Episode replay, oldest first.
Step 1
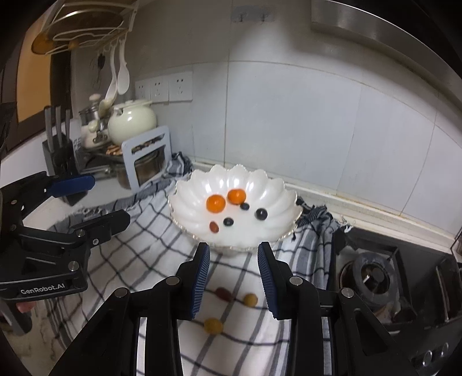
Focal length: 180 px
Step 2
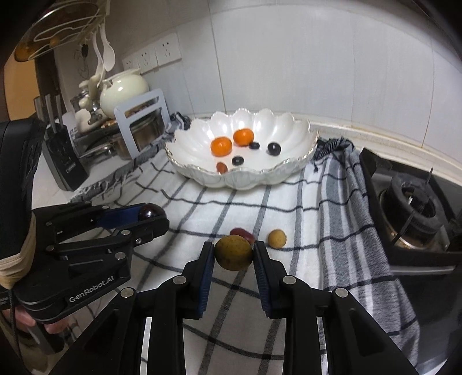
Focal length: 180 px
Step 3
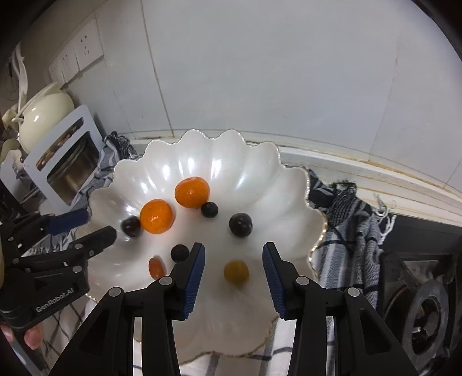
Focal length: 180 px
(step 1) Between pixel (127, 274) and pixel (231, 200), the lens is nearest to pixel (127, 274).
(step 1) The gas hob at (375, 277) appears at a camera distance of 0.219 m.
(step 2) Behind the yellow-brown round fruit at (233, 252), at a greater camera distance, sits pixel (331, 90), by 0.201 m.
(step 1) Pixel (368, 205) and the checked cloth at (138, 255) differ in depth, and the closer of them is the checked cloth at (138, 255).
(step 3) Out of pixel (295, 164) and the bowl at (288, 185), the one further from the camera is pixel (295, 164).
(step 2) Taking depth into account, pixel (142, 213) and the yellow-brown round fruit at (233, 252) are 0.094 m apart.
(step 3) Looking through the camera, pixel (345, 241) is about 0.185 m away.
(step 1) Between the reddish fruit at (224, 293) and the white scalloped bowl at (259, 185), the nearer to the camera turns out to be the reddish fruit.
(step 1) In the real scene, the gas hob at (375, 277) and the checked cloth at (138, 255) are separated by 0.454 m, point to point.
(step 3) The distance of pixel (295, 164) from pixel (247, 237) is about 0.140 m.
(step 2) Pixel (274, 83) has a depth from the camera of 0.357 m.
